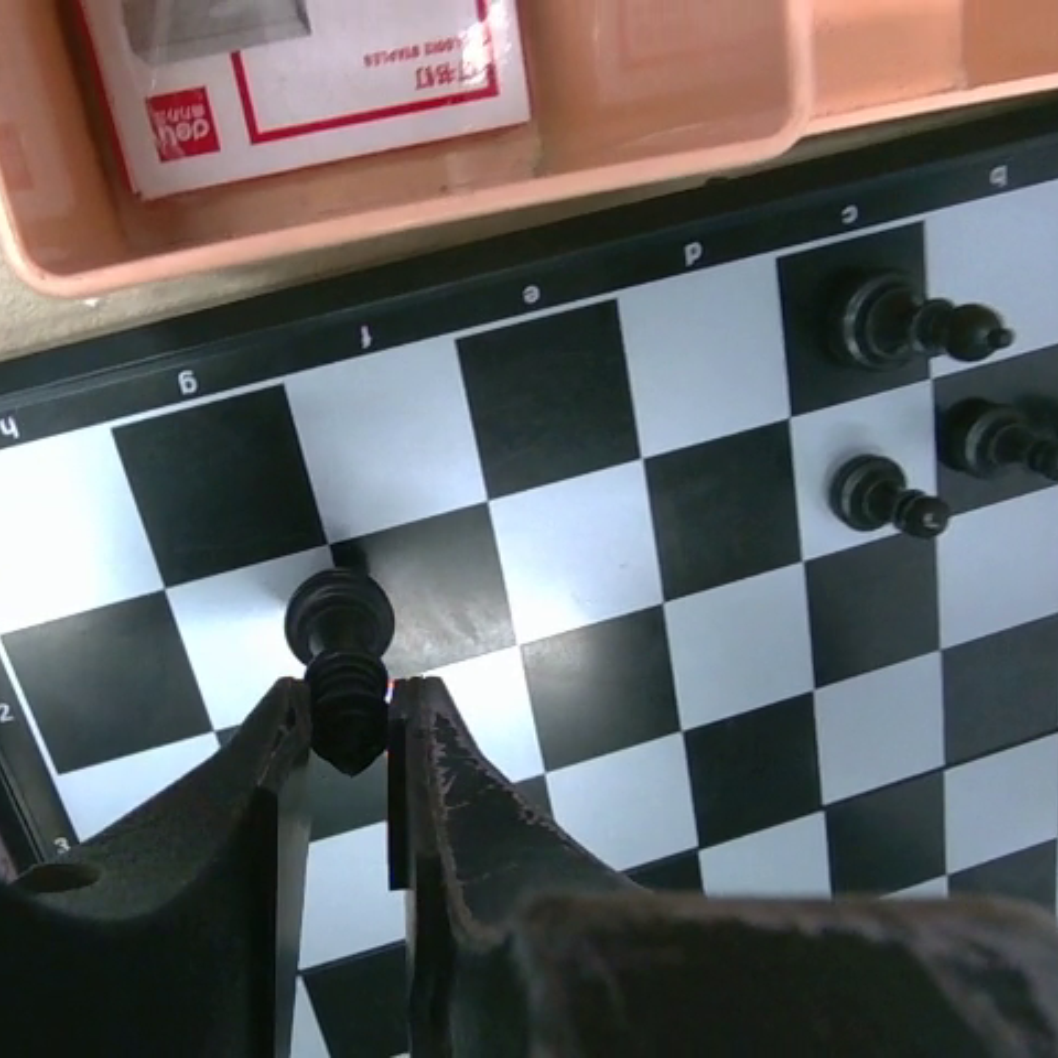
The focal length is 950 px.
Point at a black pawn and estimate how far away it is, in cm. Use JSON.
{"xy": [873, 497], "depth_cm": 18.8}
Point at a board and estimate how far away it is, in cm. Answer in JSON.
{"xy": [810, 706], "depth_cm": 21.0}
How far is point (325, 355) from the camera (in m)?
0.17
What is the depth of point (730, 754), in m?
0.21
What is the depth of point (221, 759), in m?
0.11
